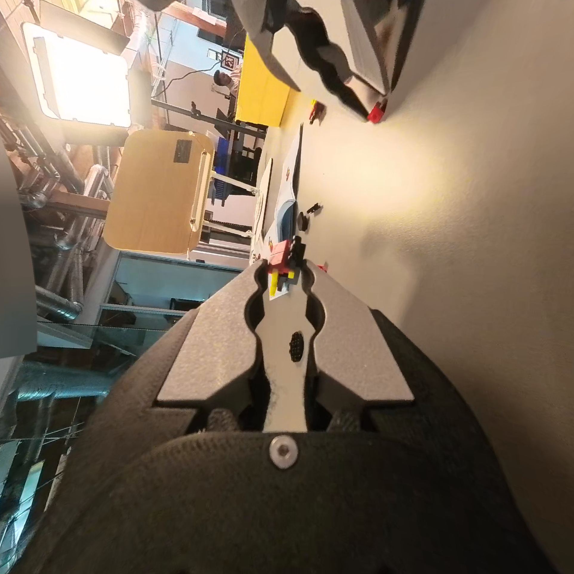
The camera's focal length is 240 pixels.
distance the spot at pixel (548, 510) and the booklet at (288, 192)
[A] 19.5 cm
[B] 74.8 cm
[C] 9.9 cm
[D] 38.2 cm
D
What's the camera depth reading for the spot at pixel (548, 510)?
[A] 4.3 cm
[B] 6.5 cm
B
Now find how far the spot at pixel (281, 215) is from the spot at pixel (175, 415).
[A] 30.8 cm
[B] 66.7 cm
A
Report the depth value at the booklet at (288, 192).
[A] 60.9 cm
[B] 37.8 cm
B
